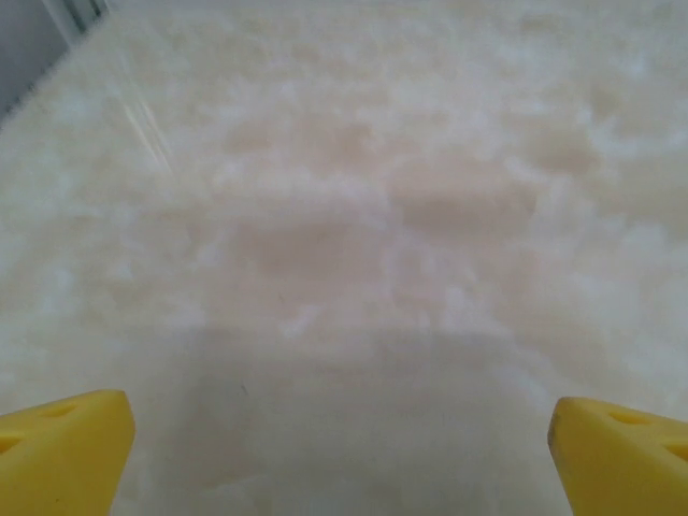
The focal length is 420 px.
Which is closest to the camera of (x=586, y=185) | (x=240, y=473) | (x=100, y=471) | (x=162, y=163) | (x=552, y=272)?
(x=100, y=471)

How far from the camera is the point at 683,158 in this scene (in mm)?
209

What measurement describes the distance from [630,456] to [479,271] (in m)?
0.11

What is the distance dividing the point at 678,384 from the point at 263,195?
189 mm

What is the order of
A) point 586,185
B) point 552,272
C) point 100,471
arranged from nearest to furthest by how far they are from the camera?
point 100,471 → point 552,272 → point 586,185

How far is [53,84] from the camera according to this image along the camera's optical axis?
31.3 centimetres

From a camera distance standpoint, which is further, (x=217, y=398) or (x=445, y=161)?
(x=445, y=161)

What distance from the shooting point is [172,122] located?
0.878 ft

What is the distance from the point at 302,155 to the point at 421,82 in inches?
3.88

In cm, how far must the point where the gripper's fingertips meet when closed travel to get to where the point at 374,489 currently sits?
5.6

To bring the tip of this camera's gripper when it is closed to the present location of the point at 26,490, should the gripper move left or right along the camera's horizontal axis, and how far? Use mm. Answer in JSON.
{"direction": "left", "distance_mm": 49}

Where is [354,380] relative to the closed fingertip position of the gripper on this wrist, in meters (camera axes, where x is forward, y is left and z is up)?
(0.062, -0.006, -0.009)

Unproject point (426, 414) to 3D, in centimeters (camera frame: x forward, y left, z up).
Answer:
(14.6, -3.1, -5.3)

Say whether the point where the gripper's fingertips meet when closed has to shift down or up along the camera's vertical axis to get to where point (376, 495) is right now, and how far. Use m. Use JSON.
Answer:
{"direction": "down", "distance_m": 0.039}

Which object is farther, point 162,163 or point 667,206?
point 162,163

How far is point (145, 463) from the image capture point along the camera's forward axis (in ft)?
0.47

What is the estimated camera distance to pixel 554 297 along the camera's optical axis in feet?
0.55

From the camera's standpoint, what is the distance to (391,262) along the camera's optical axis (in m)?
0.19

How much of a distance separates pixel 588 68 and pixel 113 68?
33.5 centimetres

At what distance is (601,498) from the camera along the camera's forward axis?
77 millimetres

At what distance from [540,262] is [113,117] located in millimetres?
271

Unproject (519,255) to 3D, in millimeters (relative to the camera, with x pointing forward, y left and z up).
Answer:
(183, -79, 3)

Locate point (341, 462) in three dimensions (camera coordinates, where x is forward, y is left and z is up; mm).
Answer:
(139, -2, -66)

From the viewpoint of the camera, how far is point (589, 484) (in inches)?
3.17

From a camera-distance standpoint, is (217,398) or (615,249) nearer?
(217,398)

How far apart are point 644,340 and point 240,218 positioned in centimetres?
17.9

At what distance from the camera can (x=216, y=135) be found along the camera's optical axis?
0.835 feet
